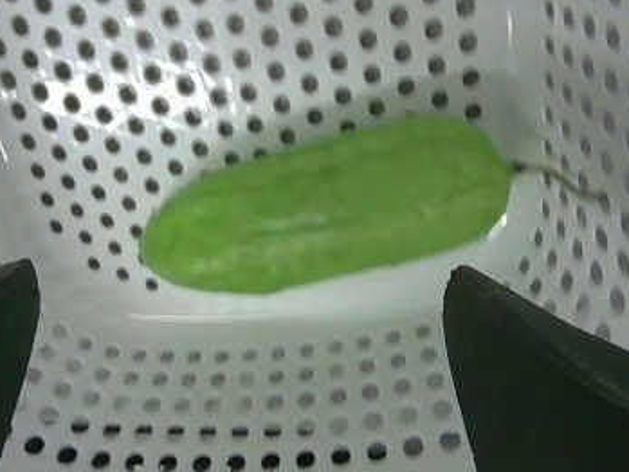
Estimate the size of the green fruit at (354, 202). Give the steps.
True size ~ 12.2 cm
Edges: (145, 256), (508, 163)
Size in the image = sqrt((508 - 145)**2 + (256 - 163)**2) = 375 px
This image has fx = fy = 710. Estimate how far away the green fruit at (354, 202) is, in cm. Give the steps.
Depth = focal length * true size / size in the image = 710 * 12.2 / 375 = 23.1 cm
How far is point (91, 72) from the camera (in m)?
0.25
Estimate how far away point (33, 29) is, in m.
0.24
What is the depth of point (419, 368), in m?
0.25
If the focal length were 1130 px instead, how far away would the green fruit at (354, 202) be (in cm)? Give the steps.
Depth = focal length * true size / size in the image = 1130 * 12.2 / 375 = 36.8 cm
